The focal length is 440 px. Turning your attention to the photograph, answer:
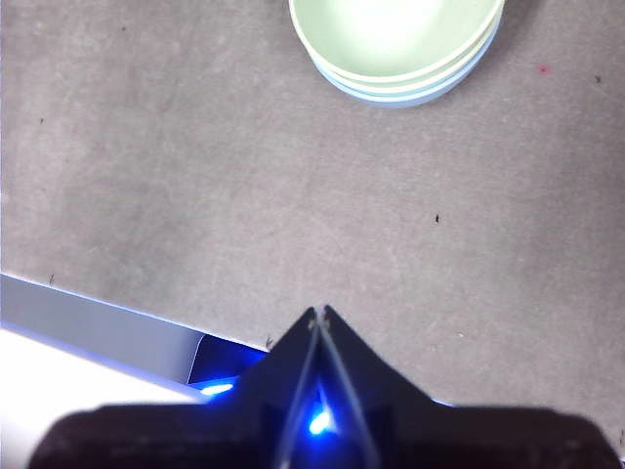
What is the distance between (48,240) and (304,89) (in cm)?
28.2

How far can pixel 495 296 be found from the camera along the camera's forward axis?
0.317 meters

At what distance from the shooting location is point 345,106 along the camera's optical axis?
366mm

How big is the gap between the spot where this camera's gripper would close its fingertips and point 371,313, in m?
0.210

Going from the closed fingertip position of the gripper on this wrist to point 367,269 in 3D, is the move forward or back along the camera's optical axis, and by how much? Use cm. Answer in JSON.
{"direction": "forward", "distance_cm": 20.9}

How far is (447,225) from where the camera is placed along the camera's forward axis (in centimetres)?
33.2

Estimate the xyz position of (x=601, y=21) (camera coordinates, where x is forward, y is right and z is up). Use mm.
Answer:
(323, 207, 155)

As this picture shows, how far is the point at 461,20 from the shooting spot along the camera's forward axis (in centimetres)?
32.4

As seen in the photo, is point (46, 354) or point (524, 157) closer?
point (524, 157)

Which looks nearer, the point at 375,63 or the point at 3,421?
the point at 375,63

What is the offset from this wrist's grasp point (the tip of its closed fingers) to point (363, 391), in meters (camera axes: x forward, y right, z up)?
(-0.050, 0.008, -0.004)

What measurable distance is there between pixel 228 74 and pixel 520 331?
31.9 cm

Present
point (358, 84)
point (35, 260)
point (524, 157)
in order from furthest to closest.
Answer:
1. point (35, 260)
2. point (524, 157)
3. point (358, 84)

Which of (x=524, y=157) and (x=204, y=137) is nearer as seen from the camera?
(x=524, y=157)

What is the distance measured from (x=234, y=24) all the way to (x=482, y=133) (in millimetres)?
240

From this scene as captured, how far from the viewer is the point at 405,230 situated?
0.339 m

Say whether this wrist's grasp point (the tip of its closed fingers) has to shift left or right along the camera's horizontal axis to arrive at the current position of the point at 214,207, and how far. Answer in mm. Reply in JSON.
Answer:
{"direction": "left", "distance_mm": 92}

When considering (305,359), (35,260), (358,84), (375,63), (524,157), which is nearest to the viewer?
(305,359)

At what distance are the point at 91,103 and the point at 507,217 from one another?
392mm

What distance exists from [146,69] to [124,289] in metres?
0.207

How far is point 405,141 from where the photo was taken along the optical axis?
0.349 meters

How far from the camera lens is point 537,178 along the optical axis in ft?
1.052

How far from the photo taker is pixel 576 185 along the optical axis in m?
0.314

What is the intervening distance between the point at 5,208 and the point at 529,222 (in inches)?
18.95

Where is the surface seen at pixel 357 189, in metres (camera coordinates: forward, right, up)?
(0.353, 0.030, 0.035)

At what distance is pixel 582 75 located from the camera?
32.2 cm

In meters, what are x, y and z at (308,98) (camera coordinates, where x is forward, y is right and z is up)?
(0.375, -0.010, 0.115)
